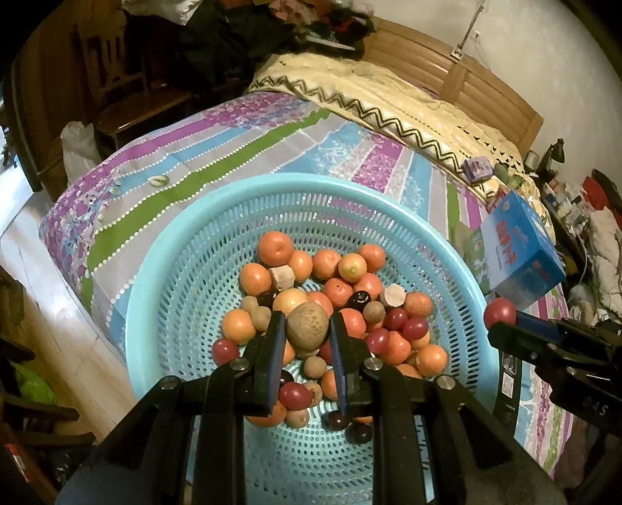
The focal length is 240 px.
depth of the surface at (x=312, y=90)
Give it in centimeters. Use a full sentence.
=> From where the picture was taken, the surface at (x=312, y=90) is about 69.0 cm away.
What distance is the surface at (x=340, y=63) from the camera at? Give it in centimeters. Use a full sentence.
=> From the lens, the surface at (x=340, y=63) is about 89.1 cm away.
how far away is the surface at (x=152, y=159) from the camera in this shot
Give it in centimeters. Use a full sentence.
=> The range from the camera to the surface at (x=152, y=159) is 35.9 cm.
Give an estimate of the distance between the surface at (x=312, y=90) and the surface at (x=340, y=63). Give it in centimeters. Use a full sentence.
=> The surface at (x=340, y=63) lies at a distance from the surface at (x=312, y=90) of about 45.6 cm.
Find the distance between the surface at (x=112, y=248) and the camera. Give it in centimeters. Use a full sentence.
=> Looking through the camera, the surface at (x=112, y=248) is about 23.8 cm away.
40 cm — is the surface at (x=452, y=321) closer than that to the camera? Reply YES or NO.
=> YES.
